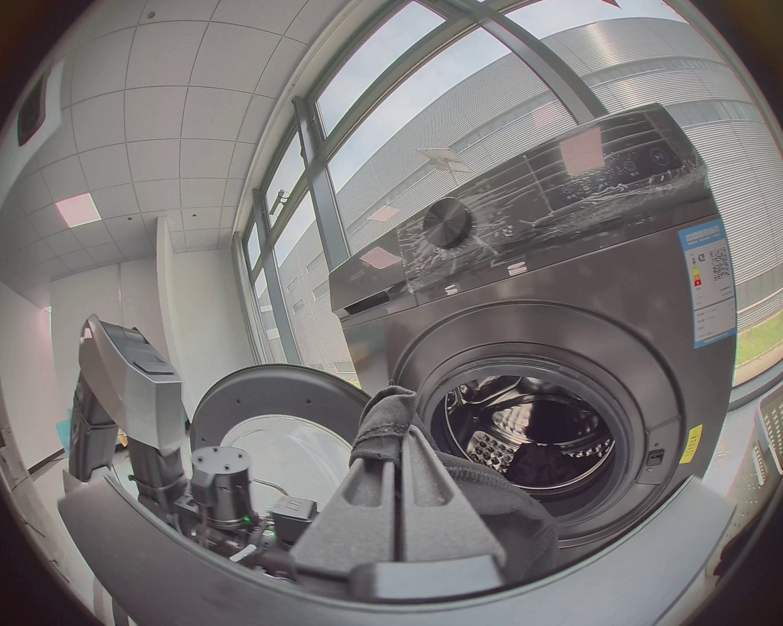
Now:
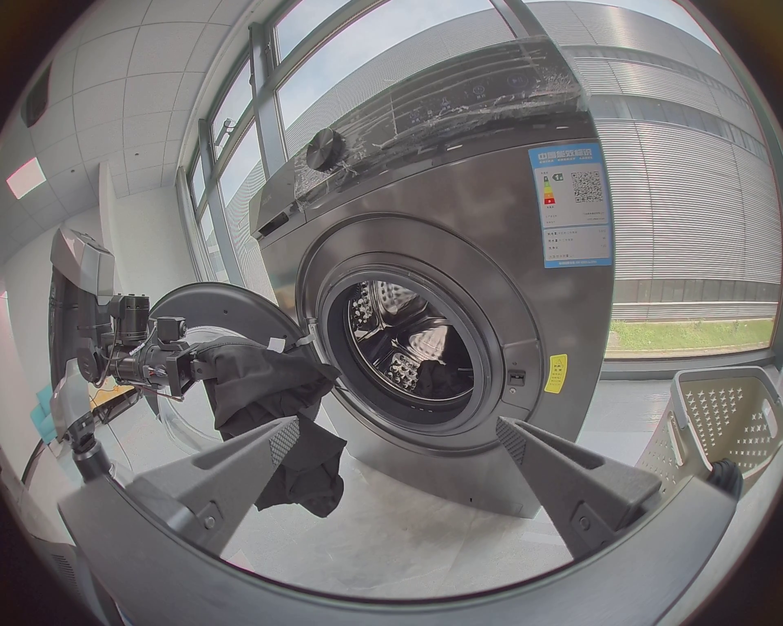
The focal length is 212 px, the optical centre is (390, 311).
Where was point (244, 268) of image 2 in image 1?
[296, 328]
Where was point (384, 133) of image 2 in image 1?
[533, 208]
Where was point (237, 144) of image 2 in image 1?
[291, 213]
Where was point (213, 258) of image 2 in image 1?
[265, 316]
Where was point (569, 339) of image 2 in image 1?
[703, 409]
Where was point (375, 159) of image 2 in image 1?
[525, 238]
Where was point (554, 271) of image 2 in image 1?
[700, 350]
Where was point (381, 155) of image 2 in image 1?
[533, 234]
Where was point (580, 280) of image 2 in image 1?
[715, 353]
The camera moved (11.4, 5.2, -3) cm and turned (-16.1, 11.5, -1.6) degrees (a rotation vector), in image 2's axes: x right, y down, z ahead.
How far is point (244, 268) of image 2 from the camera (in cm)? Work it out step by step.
In image 1: (296, 328)
Lens distortion: too large to triangulate
Depth: about 200.3 cm
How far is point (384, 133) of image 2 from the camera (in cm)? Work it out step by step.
In image 1: (533, 208)
Lens distortion: too large to triangulate
Depth: about 18.8 cm
